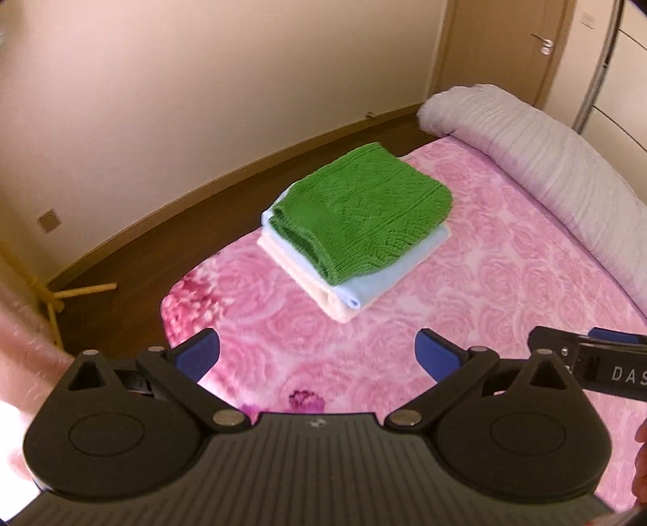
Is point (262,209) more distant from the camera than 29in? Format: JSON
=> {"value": true}
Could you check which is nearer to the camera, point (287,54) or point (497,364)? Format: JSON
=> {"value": "point (497,364)"}
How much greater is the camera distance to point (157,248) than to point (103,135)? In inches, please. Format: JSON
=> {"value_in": 15}
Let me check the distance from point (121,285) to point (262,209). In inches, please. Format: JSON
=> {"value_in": 29}
